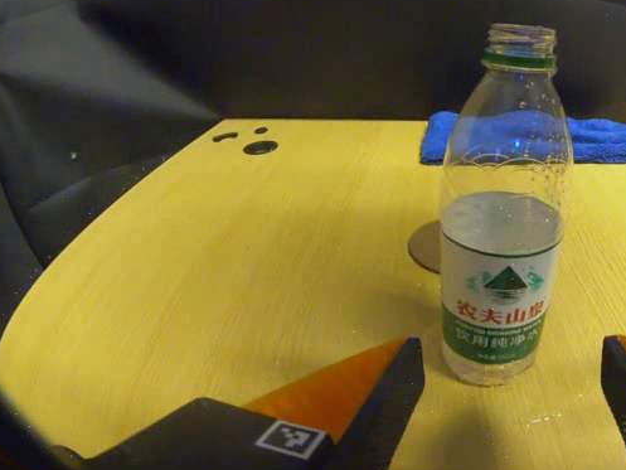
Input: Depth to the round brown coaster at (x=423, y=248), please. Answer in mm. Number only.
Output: 359
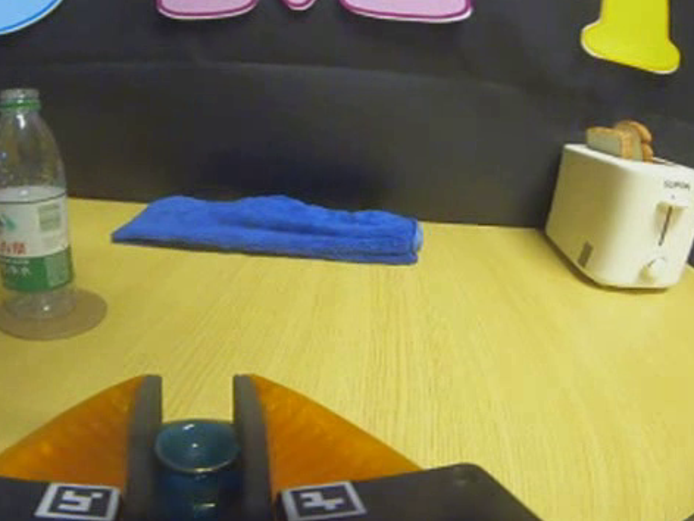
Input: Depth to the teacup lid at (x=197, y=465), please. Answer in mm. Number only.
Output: 96
